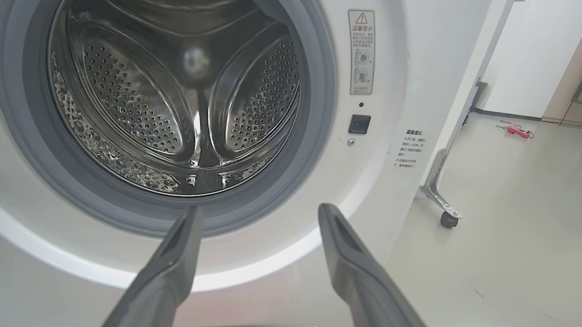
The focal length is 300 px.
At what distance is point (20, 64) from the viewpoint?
238mm

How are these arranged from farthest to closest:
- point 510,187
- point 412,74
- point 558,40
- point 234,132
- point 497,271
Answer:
point 558,40
point 510,187
point 497,271
point 234,132
point 412,74

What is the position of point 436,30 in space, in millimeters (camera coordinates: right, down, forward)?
(139, -128, 305)

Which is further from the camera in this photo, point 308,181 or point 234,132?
point 234,132

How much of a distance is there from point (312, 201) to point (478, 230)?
98.7cm

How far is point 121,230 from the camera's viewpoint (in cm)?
34.0

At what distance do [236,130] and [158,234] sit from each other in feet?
1.22

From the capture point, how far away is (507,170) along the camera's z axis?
1707 millimetres

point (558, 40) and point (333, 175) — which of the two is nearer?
point (333, 175)

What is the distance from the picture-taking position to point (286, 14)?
29.2 centimetres

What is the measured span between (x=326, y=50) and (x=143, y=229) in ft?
0.97

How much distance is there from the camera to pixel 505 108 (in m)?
3.06

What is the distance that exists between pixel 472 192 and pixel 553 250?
373 mm

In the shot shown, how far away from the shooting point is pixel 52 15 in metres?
0.26

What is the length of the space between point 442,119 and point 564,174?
2.01 m

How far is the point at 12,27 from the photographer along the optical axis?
224mm

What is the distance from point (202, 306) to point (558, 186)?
6.278 feet

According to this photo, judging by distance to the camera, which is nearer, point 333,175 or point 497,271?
point 333,175

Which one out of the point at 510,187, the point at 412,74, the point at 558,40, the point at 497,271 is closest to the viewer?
the point at 412,74

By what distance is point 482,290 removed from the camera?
0.83 metres

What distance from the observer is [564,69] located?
2956 millimetres

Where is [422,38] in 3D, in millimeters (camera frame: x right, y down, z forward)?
(126, -121, 305)

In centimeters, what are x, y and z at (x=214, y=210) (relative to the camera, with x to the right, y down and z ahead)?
(-9.7, 6.0, 36.6)
